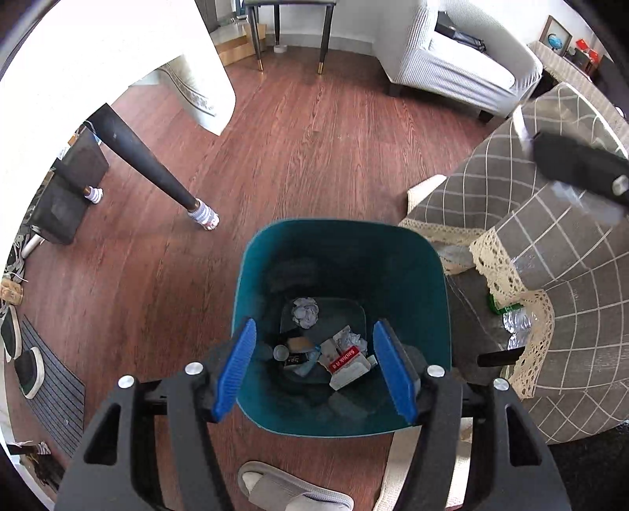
Query: How far off is the surface at column 132, row 244 from whoever took this picture in metres? Round it.
Result: 0.54
Query: In this picture, how far from the camera is the surface at column 365, row 252 in metres? Round it.
Result: 0.32
Query: Camera distance of the surface at column 396, row 91 in metres? Round it.
Result: 0.83
Query: What's the camera depth reading for the surface at column 334, row 68 in metres? Round it.
Result: 0.94
Query: How far away from the viewer does the surface at column 233, row 139 sit in metres? Round it.
Result: 0.69
